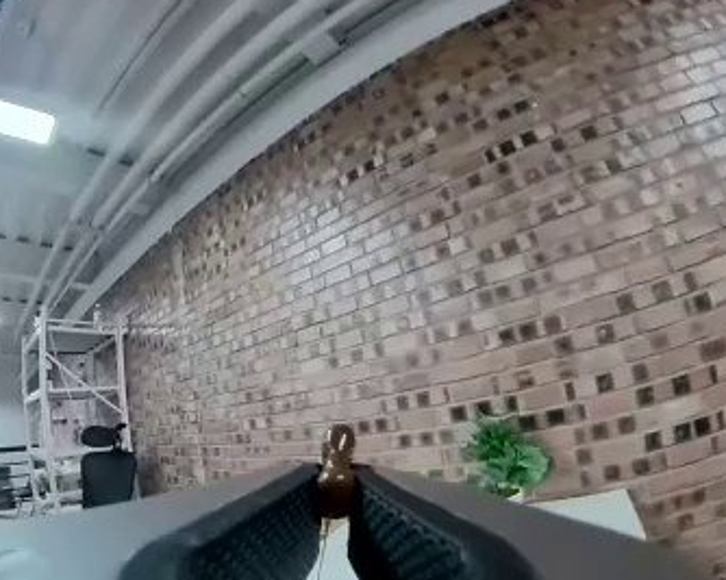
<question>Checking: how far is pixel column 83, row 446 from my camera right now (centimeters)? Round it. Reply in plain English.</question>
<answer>From where the picture was taken, pixel column 83, row 446 is about 145 cm away.</answer>
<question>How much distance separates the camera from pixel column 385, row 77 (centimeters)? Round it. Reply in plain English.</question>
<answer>From where the picture was taken, pixel column 385, row 77 is about 121 cm away.</answer>
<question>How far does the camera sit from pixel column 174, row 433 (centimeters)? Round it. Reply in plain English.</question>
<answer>Pixel column 174, row 433 is at a depth of 160 cm.</answer>
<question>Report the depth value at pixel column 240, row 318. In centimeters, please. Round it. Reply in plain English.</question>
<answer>The camera's distance to pixel column 240, row 318 comes out to 143 cm.</answer>
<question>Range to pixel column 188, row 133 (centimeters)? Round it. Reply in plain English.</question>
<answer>The range from the camera to pixel column 188, row 133 is 149 cm.</answer>
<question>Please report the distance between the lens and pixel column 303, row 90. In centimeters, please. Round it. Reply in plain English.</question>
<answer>The range from the camera to pixel column 303, row 90 is 144 cm.</answer>
